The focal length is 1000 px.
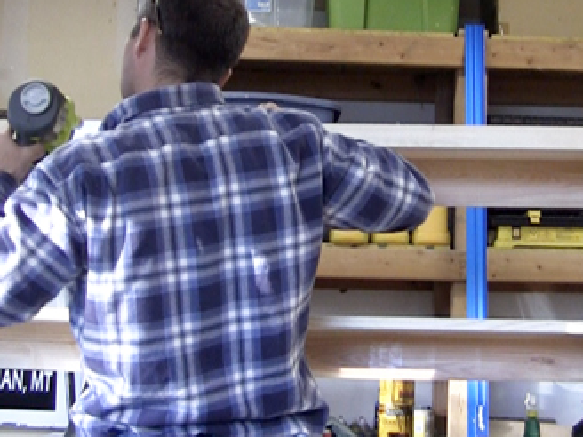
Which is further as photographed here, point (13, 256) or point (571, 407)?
point (571, 407)

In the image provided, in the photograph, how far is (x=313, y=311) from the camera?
127 inches

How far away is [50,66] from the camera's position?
3320mm

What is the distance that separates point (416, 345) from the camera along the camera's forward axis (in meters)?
1.84

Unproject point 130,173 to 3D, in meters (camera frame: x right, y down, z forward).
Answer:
(-0.19, -0.06, 1.23)

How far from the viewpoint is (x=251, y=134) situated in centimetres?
129

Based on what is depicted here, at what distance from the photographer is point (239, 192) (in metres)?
1.26

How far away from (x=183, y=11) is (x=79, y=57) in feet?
6.78

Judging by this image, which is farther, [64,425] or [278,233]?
[64,425]

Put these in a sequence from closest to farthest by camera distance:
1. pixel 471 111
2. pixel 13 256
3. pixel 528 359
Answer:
pixel 13 256 → pixel 528 359 → pixel 471 111

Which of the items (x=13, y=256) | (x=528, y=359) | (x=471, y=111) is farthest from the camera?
(x=471, y=111)

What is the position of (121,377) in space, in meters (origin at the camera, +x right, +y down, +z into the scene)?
(-0.21, 0.19, 1.25)

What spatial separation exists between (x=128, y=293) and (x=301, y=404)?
0.89 feet

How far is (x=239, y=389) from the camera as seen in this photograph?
125 cm

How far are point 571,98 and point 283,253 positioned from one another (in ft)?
7.04

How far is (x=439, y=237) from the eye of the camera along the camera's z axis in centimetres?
280

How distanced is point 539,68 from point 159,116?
5.60 feet

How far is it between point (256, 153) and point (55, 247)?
10.7 inches

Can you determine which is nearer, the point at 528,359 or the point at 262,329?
the point at 262,329

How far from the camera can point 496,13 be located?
9.47 ft

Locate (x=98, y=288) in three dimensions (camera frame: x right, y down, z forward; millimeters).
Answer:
(-235, 86, 1247)

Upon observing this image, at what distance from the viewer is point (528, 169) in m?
1.81

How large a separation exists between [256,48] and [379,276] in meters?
0.71
